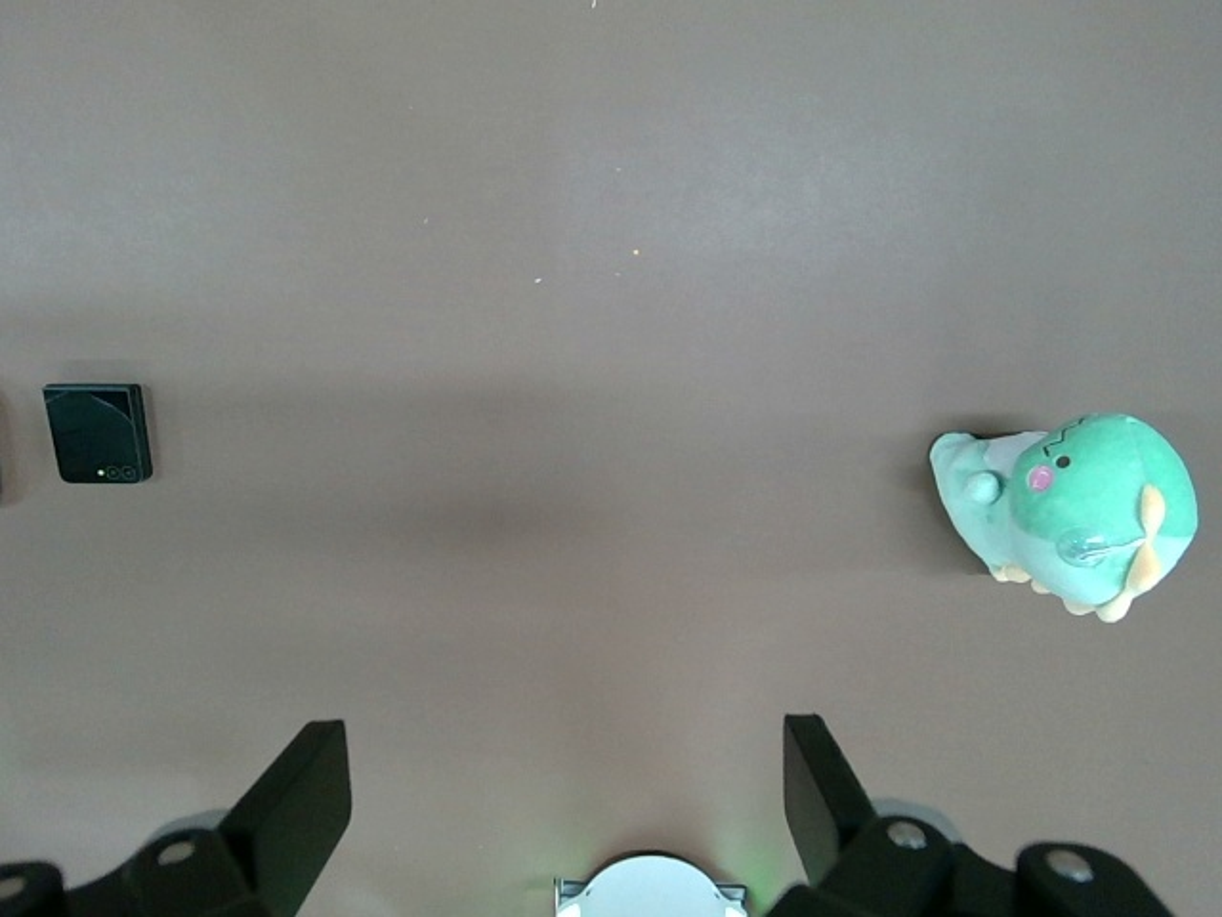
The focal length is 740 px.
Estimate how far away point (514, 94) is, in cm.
55.9
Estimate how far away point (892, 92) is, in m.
0.55
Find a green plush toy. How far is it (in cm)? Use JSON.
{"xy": [1079, 511], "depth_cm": 45.9}
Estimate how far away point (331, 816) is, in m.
0.14
